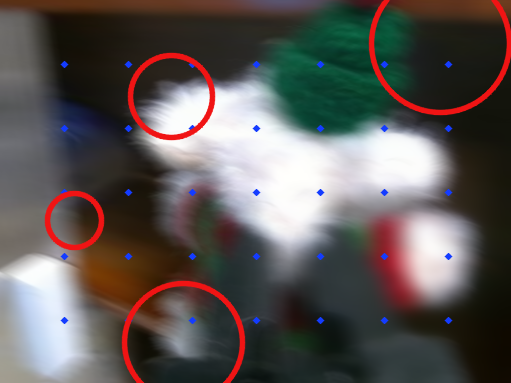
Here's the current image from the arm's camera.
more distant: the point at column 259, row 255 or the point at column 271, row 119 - The point at column 271, row 119
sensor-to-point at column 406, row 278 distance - 10.6 cm
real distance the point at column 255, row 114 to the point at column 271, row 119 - 0.5 cm
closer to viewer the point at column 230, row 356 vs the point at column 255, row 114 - The point at column 230, row 356
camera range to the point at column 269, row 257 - 8.4 cm
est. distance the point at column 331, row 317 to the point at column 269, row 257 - 1.8 cm
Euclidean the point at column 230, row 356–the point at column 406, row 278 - 5.6 cm
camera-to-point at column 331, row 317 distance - 7.3 cm
